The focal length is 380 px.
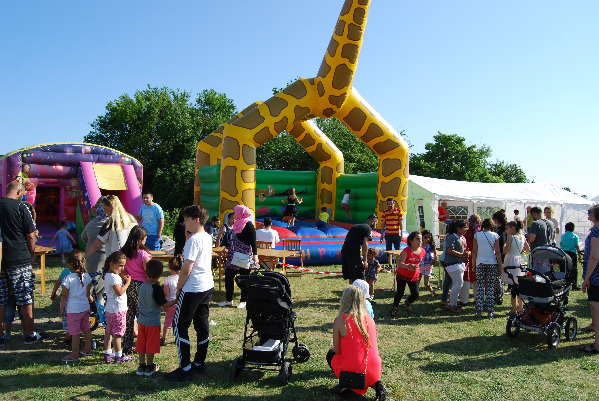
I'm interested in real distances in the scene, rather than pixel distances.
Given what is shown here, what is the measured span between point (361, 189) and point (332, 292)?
553cm

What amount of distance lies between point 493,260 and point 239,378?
3.80m

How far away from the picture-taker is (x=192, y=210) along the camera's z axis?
3.21 metres

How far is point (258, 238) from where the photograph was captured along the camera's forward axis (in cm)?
715

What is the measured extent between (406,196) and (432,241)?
3.72 m

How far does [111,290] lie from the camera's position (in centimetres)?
342

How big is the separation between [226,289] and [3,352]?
2537 millimetres

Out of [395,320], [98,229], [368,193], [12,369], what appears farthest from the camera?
[368,193]

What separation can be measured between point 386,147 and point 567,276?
600cm

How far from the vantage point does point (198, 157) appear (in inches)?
468

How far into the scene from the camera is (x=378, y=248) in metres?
9.16

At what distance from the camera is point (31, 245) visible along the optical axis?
3.94 m

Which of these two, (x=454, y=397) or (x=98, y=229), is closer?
(x=454, y=397)

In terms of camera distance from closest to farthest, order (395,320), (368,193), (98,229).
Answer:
(98,229) → (395,320) → (368,193)

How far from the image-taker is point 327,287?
22.1 feet

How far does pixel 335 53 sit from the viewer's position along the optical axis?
858 centimetres

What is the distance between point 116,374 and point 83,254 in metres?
1.39

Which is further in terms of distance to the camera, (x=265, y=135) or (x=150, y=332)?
(x=265, y=135)

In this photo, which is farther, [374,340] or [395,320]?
[395,320]

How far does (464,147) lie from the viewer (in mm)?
27688

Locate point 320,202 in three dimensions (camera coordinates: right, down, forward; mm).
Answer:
(714, 66, 12836)

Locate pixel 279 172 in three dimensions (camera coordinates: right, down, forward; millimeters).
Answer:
(-648, -912, 12383)

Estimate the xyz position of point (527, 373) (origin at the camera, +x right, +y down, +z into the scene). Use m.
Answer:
(2.14, 1.62, 3.54)
